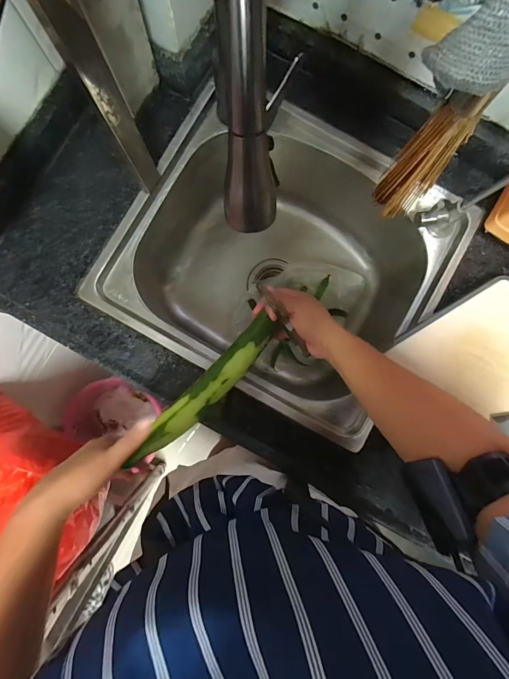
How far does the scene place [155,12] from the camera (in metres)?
0.436

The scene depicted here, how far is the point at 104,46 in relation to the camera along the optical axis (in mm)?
368

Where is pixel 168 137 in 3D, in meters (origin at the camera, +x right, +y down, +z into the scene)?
(-0.126, -0.296, 0.496)

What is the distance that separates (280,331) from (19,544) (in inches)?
14.14

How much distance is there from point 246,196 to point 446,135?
17.6 centimetres

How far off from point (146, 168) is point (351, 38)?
12.80 inches

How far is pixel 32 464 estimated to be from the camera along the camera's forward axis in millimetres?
517

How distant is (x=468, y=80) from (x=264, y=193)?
15.4cm

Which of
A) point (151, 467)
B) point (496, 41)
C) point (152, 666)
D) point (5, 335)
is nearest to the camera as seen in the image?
point (152, 666)

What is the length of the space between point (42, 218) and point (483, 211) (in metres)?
0.645

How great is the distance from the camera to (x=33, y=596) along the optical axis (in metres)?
0.300

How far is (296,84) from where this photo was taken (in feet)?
1.668

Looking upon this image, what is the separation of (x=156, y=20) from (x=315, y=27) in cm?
21.2

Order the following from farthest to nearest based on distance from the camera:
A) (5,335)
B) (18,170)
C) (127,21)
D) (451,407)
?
(5,335) > (18,170) > (127,21) > (451,407)

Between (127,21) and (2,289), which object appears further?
(2,289)

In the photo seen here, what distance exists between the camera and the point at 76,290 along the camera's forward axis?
480 mm

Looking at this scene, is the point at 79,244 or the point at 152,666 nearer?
the point at 152,666

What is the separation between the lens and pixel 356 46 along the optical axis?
45.8 cm

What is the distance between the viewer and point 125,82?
42.4 centimetres

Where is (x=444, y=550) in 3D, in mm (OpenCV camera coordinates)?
(153, 170, 272)

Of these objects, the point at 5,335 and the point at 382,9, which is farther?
the point at 5,335

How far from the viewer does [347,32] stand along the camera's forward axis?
449 millimetres

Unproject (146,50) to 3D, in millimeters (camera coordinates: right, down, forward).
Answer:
(-139, -372, 435)
